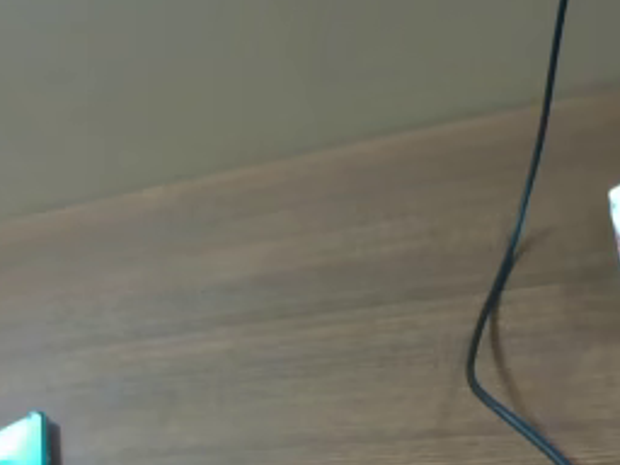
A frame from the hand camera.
Prompt: How far away from the viewer does the point at <485, 185> sit? I need it in mm.
Response: ~513 mm

Prompt: Please identify which of the point at <320, 146> and the point at <548, 165> is nearest the camera.
Response: the point at <548, 165>

Prompt: how far is the point at <543, 214> from the point at <548, 165> in real life
I need it in mm.
Response: ~58 mm

Prompt: What distance separates the point at <357, 27> from the camera? I need it in mm.
Response: ~601 mm

